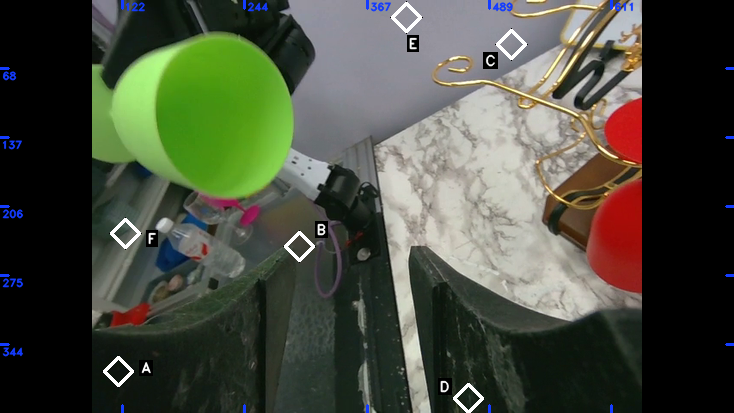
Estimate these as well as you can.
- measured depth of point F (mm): 2179
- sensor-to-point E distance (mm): 713
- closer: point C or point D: point D
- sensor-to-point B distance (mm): 806
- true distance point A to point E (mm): 800
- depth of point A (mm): 46
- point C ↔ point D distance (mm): 860
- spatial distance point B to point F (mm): 1978
